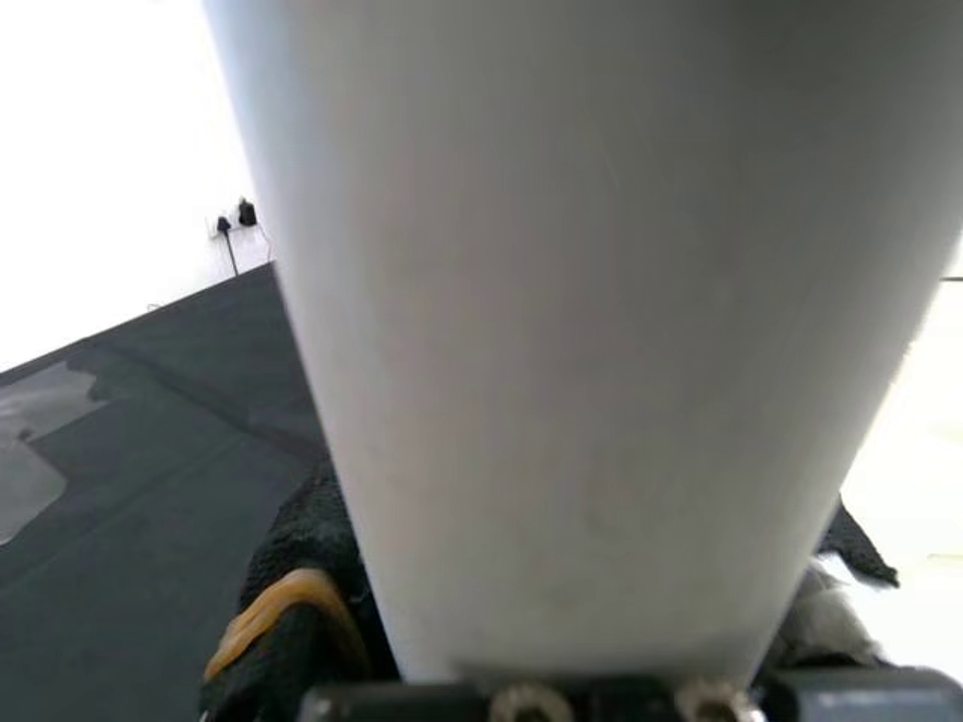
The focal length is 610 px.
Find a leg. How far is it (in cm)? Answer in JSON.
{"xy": [587, 333], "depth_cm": 4.6}
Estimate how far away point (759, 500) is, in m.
0.056
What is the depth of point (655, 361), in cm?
4.7
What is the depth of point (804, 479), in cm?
5.7
